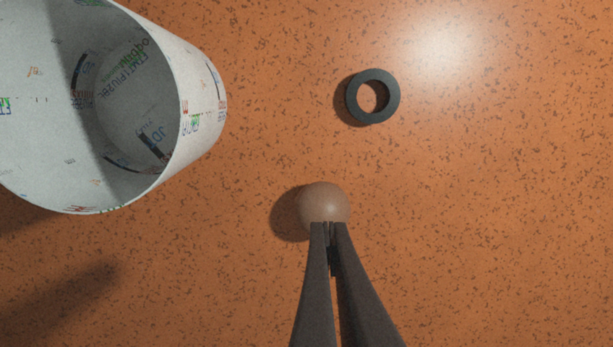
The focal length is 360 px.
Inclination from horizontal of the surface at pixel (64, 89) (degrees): 89 deg
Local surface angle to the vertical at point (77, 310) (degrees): 90 deg
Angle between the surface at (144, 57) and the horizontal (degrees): 0 deg
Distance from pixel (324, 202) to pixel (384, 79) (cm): 12.9 cm
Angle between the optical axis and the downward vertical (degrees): 12 deg
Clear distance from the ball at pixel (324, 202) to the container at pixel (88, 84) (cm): 9.6 cm
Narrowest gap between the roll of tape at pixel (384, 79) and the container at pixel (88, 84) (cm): 11.7 cm
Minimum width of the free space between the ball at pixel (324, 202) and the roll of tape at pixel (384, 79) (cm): 6.6 cm
